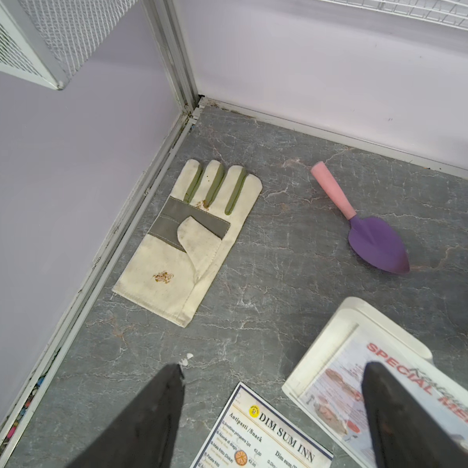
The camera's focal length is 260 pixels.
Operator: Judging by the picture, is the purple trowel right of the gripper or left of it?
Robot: right
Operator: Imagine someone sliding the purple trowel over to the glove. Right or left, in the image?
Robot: left
